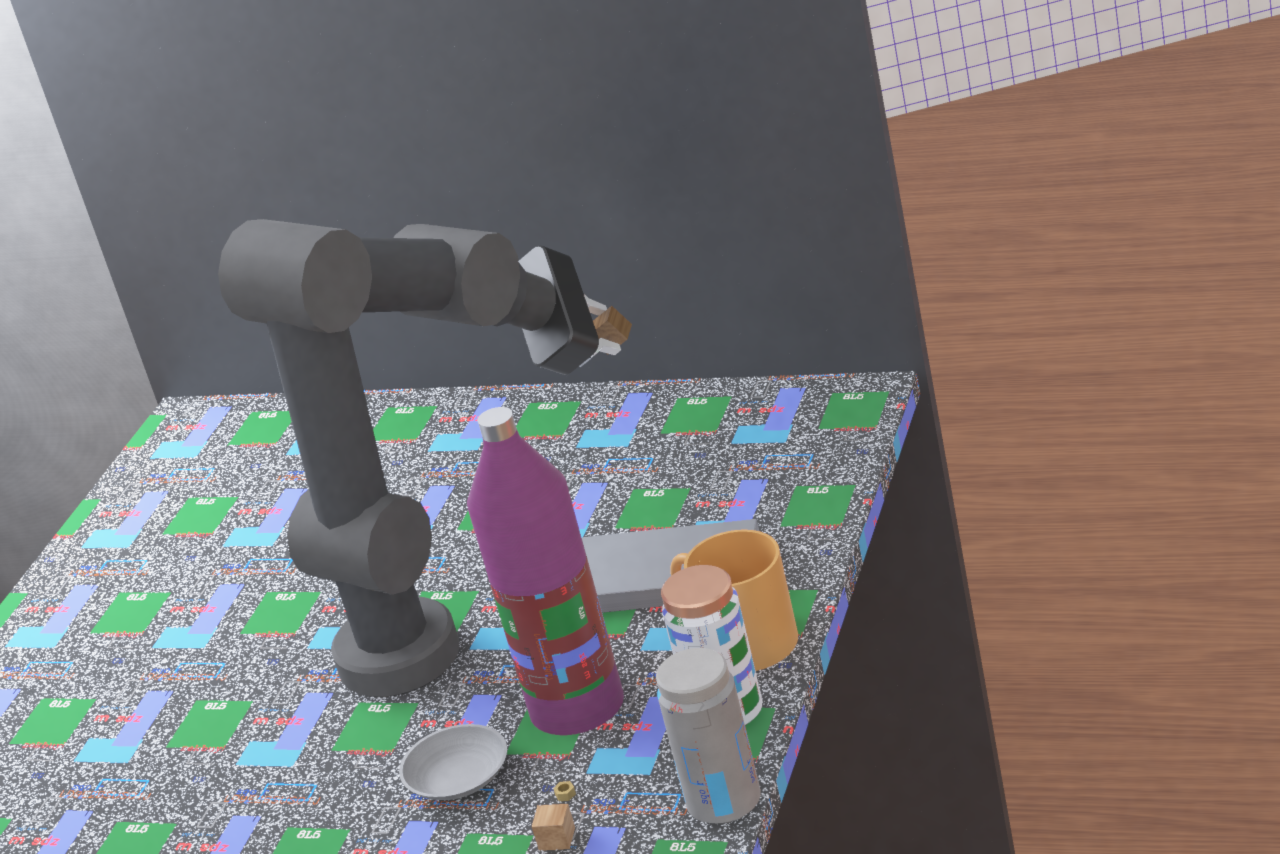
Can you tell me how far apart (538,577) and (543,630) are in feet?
0.182

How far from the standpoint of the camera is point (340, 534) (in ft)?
7.327

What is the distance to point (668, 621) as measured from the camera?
82.81 inches

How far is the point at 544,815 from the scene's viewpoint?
2.067m

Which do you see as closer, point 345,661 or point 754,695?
point 754,695

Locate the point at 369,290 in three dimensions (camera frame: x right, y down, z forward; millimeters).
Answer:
(-238, -120, 2167)

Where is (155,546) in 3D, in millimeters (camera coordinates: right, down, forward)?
(-517, 127, 2626)

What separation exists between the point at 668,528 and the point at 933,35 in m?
2.917

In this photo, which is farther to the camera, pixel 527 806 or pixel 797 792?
pixel 797 792

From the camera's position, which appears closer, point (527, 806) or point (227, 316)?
point (527, 806)

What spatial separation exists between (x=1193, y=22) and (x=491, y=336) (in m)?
2.899

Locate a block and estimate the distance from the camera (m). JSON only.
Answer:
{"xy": [553, 827], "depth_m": 2.054}

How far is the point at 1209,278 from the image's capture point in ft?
14.274

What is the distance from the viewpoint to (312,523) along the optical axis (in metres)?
2.253

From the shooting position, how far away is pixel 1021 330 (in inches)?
170.70

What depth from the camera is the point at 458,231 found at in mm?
2371

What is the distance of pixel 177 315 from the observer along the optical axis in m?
2.838

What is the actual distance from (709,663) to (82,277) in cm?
130.2

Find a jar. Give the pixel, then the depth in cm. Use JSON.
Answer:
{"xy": [707, 735], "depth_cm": 199.6}
